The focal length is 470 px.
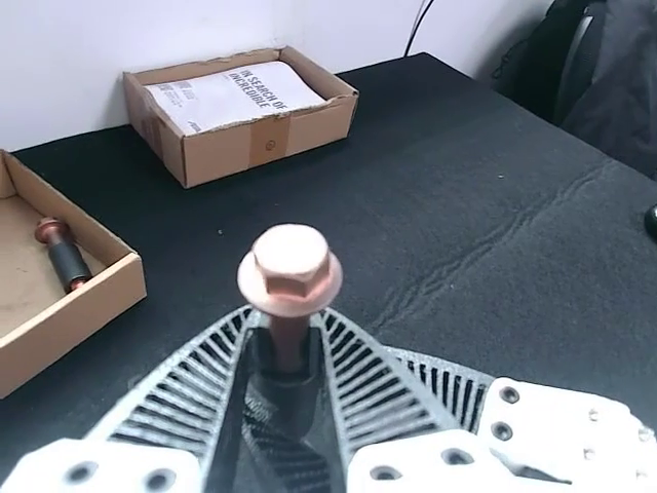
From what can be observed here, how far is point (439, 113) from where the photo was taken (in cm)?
55.6

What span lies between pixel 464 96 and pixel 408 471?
59.1cm

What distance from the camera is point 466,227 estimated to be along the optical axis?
420 mm

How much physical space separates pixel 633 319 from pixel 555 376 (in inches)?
4.42

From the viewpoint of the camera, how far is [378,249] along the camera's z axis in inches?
15.00

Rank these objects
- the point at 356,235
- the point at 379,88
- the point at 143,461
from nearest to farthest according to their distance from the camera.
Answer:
the point at 143,461 → the point at 356,235 → the point at 379,88

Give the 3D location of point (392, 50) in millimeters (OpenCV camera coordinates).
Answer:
(101, -269, 663)

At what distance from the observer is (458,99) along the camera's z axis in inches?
23.14

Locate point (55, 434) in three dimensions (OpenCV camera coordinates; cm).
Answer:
(-14.0, 10.2, 24.7)

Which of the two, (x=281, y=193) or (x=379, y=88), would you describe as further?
(x=379, y=88)

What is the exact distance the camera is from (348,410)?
0.090 meters

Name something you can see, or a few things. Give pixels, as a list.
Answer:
- dark sleeve [293, 386]

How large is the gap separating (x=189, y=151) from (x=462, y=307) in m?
0.246

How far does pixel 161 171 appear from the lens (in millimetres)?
407

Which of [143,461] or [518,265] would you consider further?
[518,265]

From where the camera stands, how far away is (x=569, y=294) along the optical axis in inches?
15.38

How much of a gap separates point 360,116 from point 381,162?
0.084 metres

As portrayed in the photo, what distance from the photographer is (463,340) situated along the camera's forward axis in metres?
0.335
